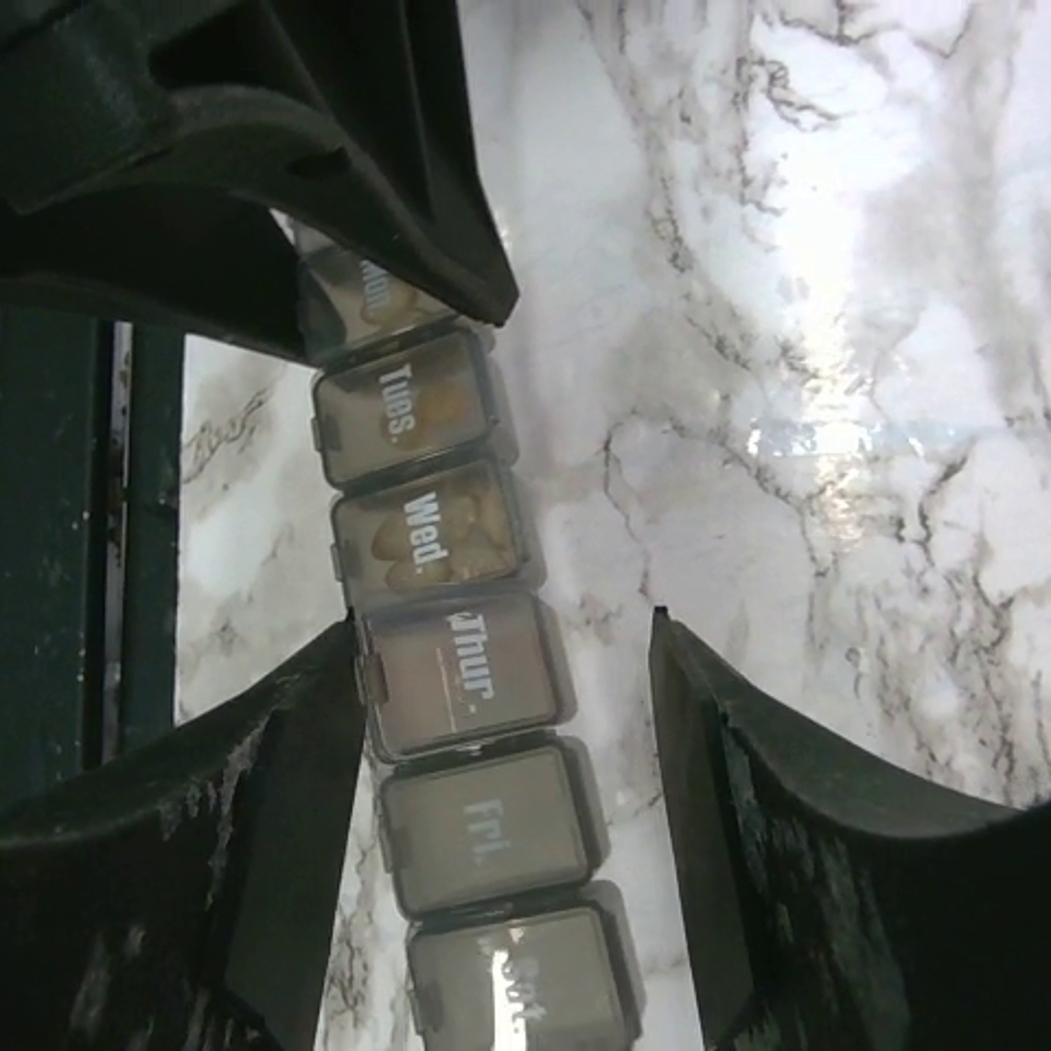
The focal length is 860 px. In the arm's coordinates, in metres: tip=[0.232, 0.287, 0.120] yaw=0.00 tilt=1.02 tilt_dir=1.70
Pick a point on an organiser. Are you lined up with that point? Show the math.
Organiser: at (530, 984)
Where the gripper would land, going straight down: (521, 643)
Gap right in the picture ≈ 0.003 m
Gap up in the picture ≈ -0.056 m
Picture right, in the arm's axes = (cos(yaw), sin(yaw)) = (cos(0.00), sin(0.00)) = (1.000, 0.000)
Picture up, in the arm's axes = (-sin(yaw), cos(yaw)) = (0.000, 1.000)
Move = gap right × picture right + gap up × picture up = 0.003 × (1.000, 0.000) + (-0.056) × (0.000, 1.000) = (0.003, -0.056) m
Target = tip + move = (0.232, 0.287) + (0.003, -0.056) = (0.235, 0.231) m
Length of the move = √(0.003² + (-0.056)²) = 0.056 m
Lined up (within 0.02 m)? 0.056 ≥ 0.02, so no
